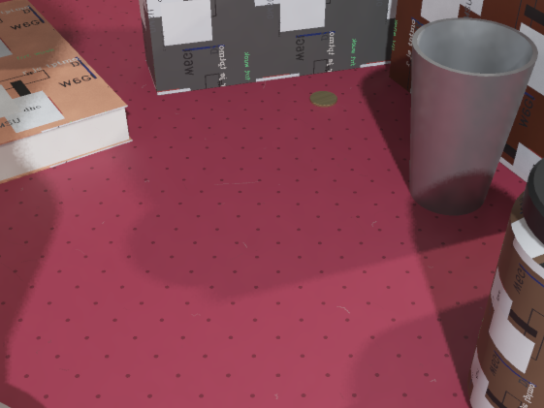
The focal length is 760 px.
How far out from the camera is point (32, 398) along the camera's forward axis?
0.39 metres

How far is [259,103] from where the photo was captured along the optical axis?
1.996 ft

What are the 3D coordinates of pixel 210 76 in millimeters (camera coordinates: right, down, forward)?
(-49, -103, 618)

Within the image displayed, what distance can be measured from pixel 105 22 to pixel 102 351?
0.40 metres

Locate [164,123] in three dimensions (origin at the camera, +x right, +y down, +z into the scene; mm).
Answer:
(-81, -61, 585)

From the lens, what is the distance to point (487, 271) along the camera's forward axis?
1.501 ft

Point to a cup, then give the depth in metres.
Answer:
(464, 108), 0.439 metres

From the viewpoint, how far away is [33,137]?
1.716 ft

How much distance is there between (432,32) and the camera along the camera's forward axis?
474 mm

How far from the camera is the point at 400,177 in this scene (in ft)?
1.75

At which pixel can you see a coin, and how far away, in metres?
(323, 99), 0.609 metres

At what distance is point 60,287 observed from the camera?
449 mm

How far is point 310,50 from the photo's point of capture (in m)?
0.63
